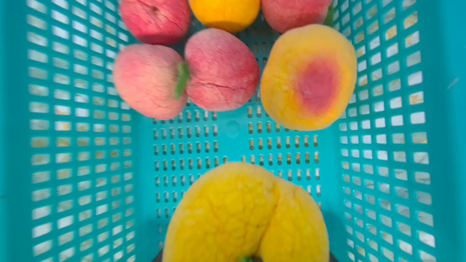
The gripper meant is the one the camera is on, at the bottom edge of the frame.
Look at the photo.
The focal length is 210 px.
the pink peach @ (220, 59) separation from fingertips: 4.6 inches.
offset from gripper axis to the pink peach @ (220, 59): Left by 0.5 inches, then up by 2.7 inches.
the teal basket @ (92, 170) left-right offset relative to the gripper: Left by 4.5 inches.
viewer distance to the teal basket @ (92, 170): 6.4 inches.
